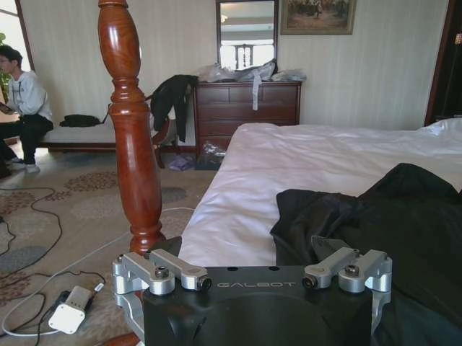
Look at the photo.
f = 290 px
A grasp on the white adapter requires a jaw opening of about 9.7 centimetres.
